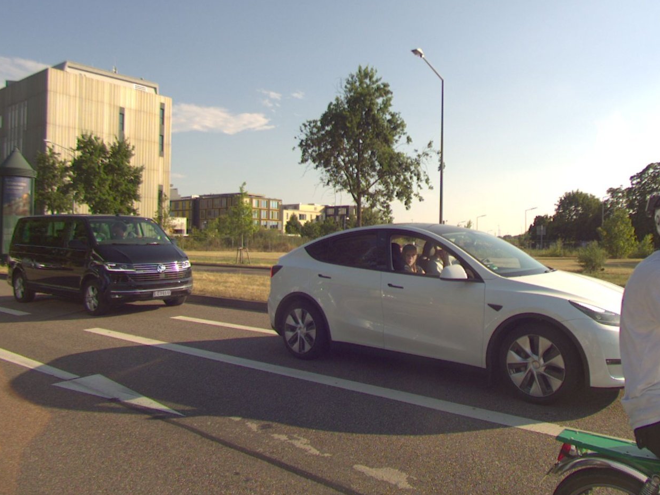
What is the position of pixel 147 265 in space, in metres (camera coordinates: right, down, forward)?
(-3.41, 0.32, 10.35)

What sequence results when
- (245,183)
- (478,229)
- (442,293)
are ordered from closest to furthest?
(442,293) → (478,229) → (245,183)

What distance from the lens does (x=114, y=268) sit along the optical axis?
10.3 metres

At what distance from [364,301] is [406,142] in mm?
24240

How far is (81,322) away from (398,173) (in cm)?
1928

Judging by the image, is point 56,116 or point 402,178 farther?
point 56,116

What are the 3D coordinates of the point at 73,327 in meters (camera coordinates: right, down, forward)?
(-4.28, 1.29, 9.39)

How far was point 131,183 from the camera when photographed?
4981cm

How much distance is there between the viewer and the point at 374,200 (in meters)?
30.9

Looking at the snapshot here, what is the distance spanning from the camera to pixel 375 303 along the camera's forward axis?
564 centimetres

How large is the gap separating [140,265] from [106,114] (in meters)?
76.8

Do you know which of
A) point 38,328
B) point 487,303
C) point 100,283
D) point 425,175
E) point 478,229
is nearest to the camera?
point 487,303

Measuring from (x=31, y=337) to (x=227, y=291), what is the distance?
203 inches

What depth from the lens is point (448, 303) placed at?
5050 mm

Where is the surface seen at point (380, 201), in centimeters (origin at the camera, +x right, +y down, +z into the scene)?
(269, -235, 2774)

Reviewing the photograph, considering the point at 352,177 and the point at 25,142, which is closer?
the point at 352,177

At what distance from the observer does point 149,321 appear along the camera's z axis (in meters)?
9.75

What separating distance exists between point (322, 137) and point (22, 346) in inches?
857

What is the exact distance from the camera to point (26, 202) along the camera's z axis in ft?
84.4

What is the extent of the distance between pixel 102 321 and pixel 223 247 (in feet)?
234

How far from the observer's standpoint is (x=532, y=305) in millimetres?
4480

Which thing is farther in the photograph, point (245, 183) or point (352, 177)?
point (245, 183)

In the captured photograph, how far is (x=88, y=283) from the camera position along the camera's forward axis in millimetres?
10471
